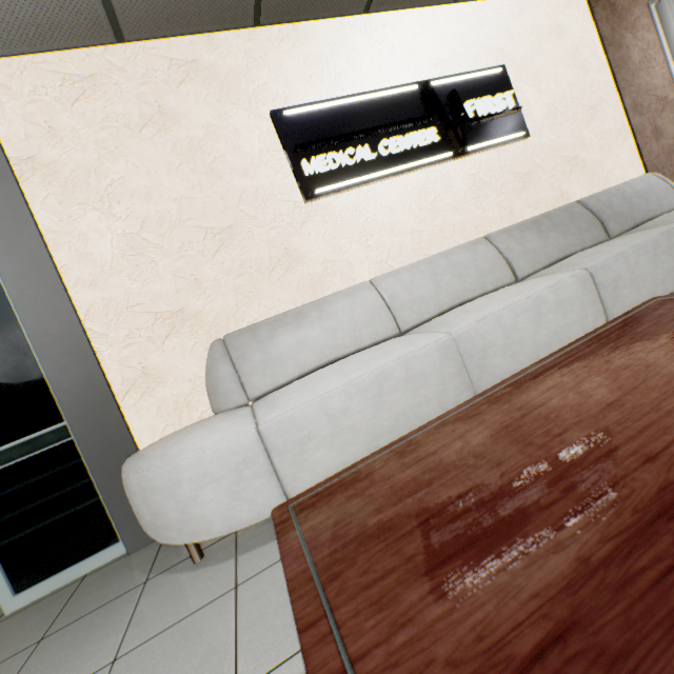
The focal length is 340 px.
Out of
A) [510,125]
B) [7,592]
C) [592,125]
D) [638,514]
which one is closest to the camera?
[638,514]

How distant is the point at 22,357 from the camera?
219cm

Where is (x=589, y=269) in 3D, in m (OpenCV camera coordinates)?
(1.76, -0.47, 2.35)

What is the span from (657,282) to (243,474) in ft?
10.3

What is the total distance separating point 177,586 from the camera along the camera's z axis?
5.44ft

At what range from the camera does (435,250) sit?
9.98ft

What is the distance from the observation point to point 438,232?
3062 mm

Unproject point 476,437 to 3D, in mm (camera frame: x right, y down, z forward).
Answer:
(334, 241, 808)

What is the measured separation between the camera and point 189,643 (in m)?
1.27

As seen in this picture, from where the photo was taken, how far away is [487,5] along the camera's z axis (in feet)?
11.1

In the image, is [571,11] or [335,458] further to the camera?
[571,11]

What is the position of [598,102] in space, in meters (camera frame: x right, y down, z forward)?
(2.92, -2.61, 3.76)

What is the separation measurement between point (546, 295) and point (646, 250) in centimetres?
103

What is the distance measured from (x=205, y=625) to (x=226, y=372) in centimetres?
129

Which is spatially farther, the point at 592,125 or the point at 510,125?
the point at 592,125

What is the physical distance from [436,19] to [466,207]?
1.82 metres

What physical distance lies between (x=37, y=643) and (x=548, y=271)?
3.92m

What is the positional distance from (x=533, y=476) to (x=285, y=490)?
1321 mm

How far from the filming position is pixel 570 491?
1.74ft

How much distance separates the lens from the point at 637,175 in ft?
12.7

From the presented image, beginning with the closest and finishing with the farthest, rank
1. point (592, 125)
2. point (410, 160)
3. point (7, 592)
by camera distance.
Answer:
point (7, 592) → point (410, 160) → point (592, 125)

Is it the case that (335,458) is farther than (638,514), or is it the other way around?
(335,458)

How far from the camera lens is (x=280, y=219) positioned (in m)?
2.65
